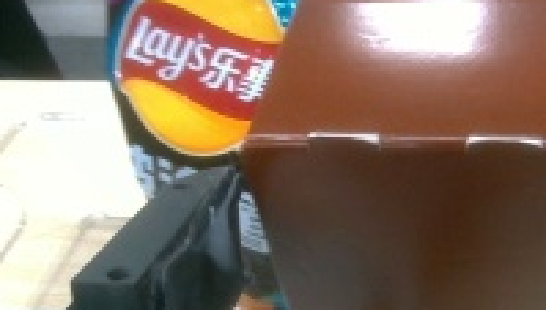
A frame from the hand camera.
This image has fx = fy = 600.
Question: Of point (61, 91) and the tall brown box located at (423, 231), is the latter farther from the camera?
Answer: No

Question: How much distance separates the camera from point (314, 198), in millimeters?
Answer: Roughly 94 mm

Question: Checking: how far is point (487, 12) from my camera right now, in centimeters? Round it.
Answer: Roughly 10 cm

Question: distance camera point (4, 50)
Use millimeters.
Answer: Roughly 1462 mm

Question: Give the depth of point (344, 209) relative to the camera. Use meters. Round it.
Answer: Roughly 0.09 m

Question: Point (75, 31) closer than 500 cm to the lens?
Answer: Yes

